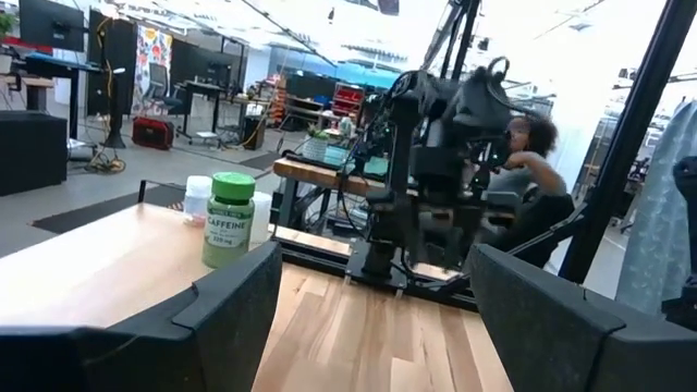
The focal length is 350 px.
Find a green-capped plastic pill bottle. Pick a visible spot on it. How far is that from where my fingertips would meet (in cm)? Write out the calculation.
Where the fingertips would meet: pixel (383, 260), depth ≈ 11.0 cm
Green-capped plastic pill bottle: pixel (231, 206), depth ≈ 37.3 cm
Ahead = object depth − fingertip depth = 37.3 − 11.0 = 26.3 cm
Right of the fingertips ≈ -13.6 cm
Down from the fingertips ≈ -1.1 cm
Straight-line distance = √(ahead² + right² + down²) = √(26.3² + (-13.6)² + (-1.1)²) = 29.6 cm
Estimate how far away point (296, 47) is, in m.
5.274
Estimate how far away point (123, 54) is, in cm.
438.8
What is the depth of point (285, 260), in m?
0.769
